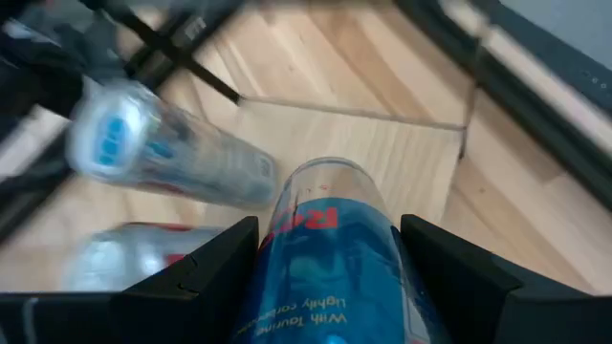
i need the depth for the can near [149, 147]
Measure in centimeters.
Maybe 15.1 cm.
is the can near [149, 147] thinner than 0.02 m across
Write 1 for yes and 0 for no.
0
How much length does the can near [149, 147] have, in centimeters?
It comes to about 13.5 cm.
